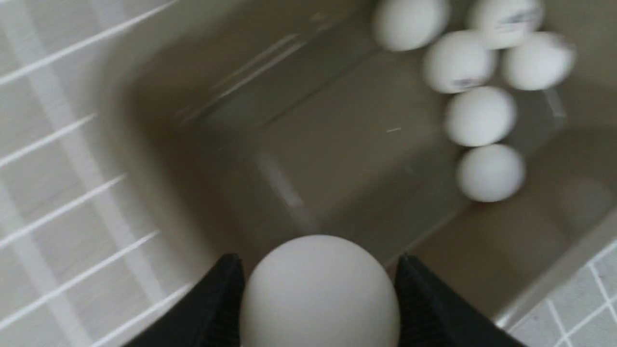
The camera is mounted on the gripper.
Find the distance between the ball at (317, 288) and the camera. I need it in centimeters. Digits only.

10.2

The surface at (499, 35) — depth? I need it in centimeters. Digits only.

27.9

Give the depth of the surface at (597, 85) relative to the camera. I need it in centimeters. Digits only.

29.3

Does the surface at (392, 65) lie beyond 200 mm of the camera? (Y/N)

Y

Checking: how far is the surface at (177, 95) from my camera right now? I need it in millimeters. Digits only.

262

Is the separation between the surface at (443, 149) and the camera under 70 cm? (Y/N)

Y

